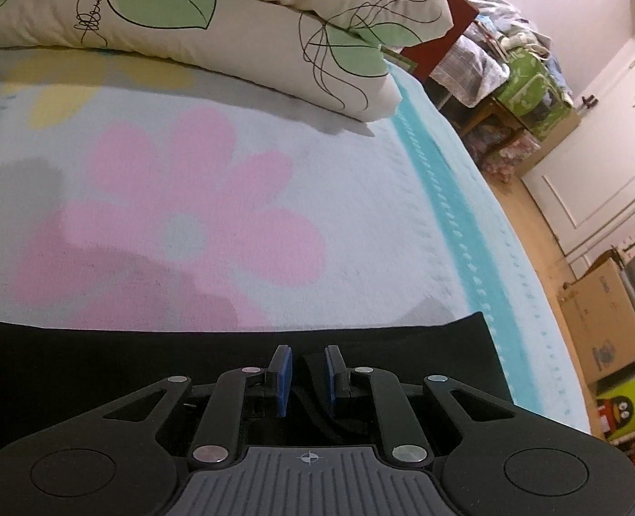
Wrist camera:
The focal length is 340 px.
Estimate how far from the lens pixel (x=541, y=200) is. Answer in centimetres. Format: JSON
=> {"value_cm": 209.0}
Looking at this photo, what's the depth of pixel (x=168, y=95) (centimetres)? Format: JSON
=> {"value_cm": 29.6}
Depth estimate for pixel (x=64, y=260), please. Answer in centimetres. Format: JSON
=> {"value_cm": 16.6}
